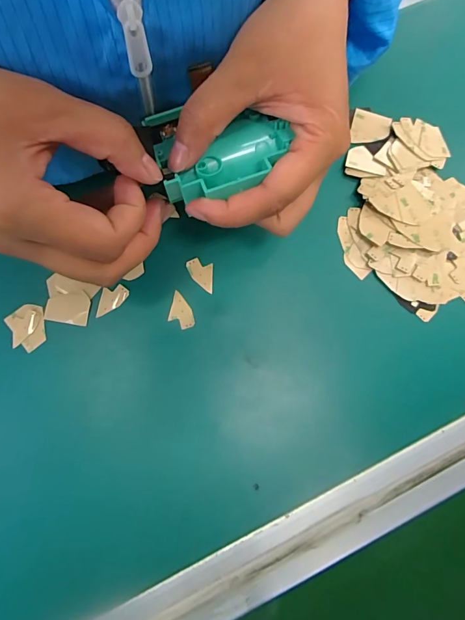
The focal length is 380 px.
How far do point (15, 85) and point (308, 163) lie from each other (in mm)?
134

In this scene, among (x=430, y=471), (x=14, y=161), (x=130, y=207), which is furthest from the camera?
(x=430, y=471)

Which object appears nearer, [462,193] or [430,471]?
[430,471]

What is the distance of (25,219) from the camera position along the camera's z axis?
0.147 metres

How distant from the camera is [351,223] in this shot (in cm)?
28.0

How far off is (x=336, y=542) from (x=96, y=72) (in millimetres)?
296

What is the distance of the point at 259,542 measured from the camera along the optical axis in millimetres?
248

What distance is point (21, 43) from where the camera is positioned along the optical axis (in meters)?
0.152

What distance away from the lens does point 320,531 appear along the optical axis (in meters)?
0.249

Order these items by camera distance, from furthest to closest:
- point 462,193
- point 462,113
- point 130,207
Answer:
point 462,113, point 462,193, point 130,207

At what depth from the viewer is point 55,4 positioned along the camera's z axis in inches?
5.89

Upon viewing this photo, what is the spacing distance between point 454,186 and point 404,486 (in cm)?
21.7

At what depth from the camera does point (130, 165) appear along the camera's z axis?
0.173 meters

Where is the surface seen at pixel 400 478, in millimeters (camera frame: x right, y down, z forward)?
(109, 108, 260)

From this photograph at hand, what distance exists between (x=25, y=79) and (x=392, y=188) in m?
0.239

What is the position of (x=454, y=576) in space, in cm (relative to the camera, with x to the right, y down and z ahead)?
(28.1, 33.5, 51.9)

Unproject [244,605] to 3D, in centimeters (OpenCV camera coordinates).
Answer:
(0.7, 17.6, 24.0)

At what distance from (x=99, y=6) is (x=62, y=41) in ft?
0.073

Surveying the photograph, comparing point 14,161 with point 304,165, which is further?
point 304,165

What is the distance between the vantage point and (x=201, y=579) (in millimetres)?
242

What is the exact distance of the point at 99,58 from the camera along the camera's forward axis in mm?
169
